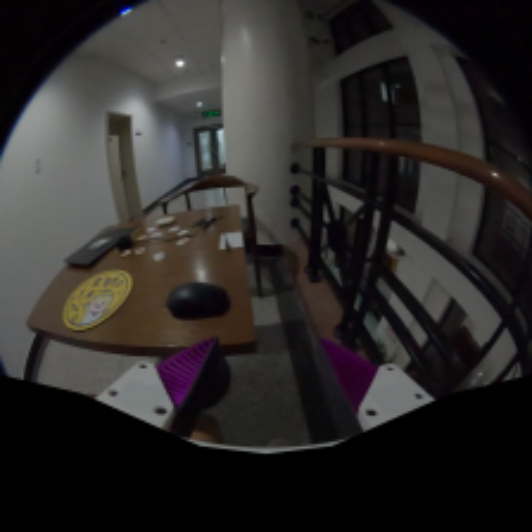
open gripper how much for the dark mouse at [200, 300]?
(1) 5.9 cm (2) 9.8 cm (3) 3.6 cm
(1) 5.9 cm
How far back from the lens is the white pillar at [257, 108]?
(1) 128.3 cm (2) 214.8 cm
(1) 128.3 cm
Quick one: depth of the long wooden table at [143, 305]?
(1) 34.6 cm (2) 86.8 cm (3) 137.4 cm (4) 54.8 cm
(1) 34.6 cm
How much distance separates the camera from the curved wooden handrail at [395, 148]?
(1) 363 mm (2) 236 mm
(1) 363 mm
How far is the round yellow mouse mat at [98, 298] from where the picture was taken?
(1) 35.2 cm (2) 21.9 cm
(1) 35.2 cm
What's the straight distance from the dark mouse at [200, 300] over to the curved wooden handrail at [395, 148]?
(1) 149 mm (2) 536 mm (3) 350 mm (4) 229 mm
(2) 536 mm
